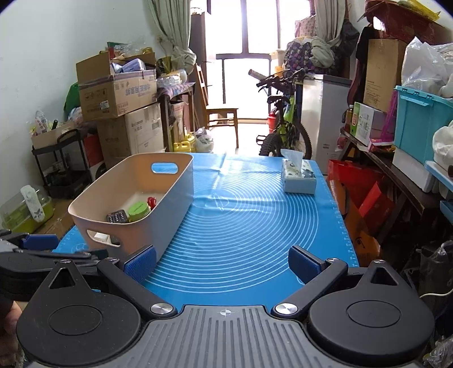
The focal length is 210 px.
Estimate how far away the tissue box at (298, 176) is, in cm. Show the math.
Physical span ≈ 11.5 cm
Endpoints: (298, 151), (299, 193)
Apparent span = √((299 - 298)² + (193 - 151)²) = 42 px
Depth = focal length · physical span / apparent span = 210 · 11.5 / 42 = 57.5 cm
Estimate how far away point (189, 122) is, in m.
2.072
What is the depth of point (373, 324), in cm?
4.2
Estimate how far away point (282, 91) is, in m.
1.409
